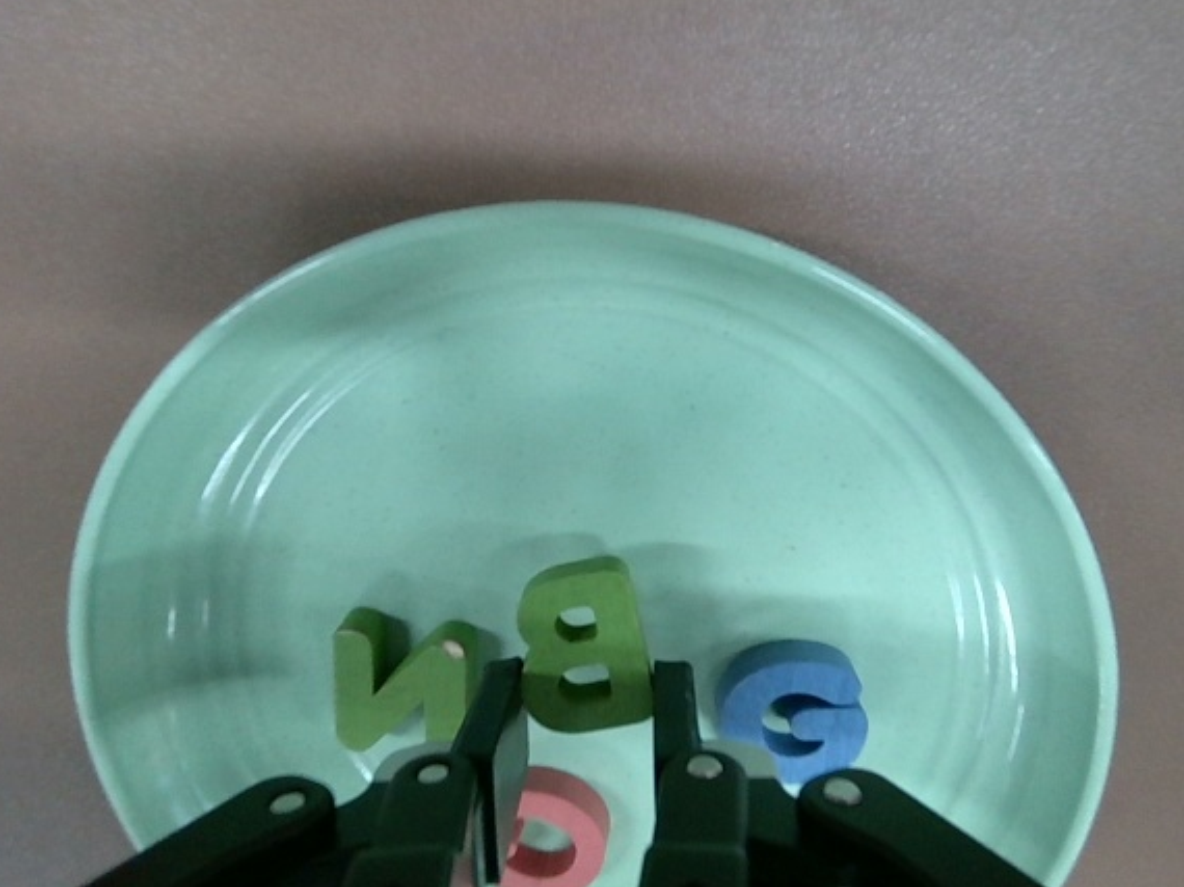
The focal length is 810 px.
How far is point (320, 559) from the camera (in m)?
0.17
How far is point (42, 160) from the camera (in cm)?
15.4
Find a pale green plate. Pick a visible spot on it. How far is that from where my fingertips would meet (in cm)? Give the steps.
Where the fingertips would meet: at (587, 705), depth ≈ 16.4 cm
Pale green plate: at (472, 399), depth ≈ 15.7 cm
Ahead = object depth − fingertip depth = 15.7 − 16.4 = -0.7 cm
Right of the fingertips ≈ -2.2 cm
Down from the fingertips ≈ -6.2 cm
Straight-line distance = √(ahead² + right² + down²) = √((-0.7)² + (-2.2)² + (-6.2)²) = 6.6 cm
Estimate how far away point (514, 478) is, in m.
0.16
